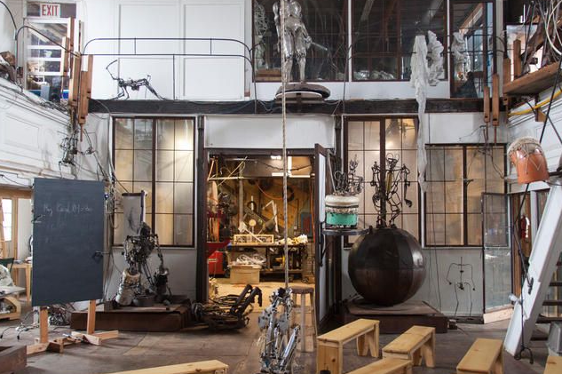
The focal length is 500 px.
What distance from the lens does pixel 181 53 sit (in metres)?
9.64

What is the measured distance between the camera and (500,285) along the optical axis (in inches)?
341

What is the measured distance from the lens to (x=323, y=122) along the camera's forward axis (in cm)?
926

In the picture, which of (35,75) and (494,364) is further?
(35,75)

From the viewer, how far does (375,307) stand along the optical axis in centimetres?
770

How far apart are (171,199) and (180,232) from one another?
25.1 inches

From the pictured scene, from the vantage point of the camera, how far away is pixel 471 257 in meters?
8.83

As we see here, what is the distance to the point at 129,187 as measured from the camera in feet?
30.9

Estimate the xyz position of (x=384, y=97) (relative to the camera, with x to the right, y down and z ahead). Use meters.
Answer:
(1.96, -1.69, 9.42)

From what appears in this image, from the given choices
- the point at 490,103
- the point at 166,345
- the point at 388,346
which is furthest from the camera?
the point at 490,103

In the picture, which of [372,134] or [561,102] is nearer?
[561,102]

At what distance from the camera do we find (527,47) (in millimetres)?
7654

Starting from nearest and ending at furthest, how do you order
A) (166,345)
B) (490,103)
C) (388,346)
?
1. (388,346)
2. (166,345)
3. (490,103)

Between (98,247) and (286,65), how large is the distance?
4409mm

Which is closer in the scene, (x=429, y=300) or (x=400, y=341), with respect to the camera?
(x=400, y=341)

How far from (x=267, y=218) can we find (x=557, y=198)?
10550 mm

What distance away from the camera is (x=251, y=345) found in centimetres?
680

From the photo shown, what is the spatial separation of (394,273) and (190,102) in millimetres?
4817

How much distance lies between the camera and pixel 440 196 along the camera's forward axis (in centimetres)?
900

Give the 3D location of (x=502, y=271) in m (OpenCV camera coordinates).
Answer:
(3.93, 1.49, 8.71)

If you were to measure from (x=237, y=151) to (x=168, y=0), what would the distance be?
330 centimetres

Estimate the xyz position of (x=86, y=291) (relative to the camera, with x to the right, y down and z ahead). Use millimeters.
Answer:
(-2668, 1440, 6913)

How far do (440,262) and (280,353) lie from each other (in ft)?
16.7
